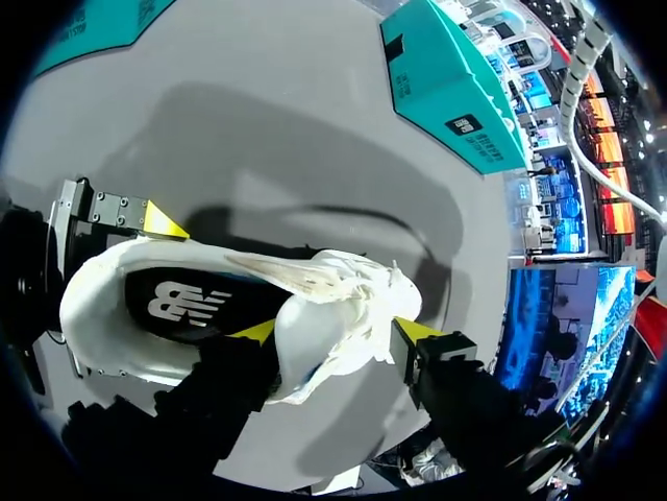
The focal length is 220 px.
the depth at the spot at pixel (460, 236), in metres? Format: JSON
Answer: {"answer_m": 0.38}
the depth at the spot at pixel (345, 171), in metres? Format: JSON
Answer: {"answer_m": 0.24}
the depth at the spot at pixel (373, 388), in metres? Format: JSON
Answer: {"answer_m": 0.25}
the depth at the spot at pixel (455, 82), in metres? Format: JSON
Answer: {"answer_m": 0.20}
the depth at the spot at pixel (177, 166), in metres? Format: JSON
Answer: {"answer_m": 0.15}
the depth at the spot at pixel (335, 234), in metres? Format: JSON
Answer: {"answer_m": 0.23}
